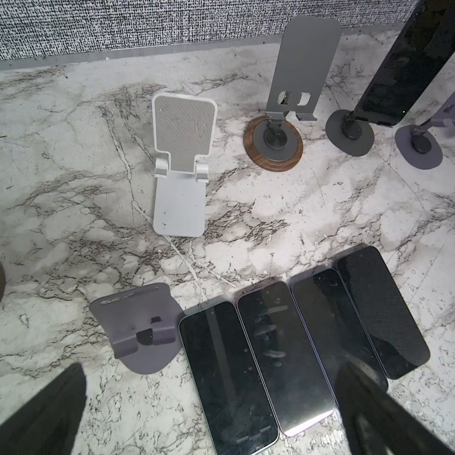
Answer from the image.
After turning the image 90 degrees counterclockwise, is the black phone at (x=238, y=412) below or above the dark phone at (x=444, y=17)? Return JSON. -> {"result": "below"}
If the black phone at (x=238, y=412) should be pushed away from the dark phone at (x=444, y=17), do the fingers go on its right or left side in the camera image? Return JSON. -> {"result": "right"}
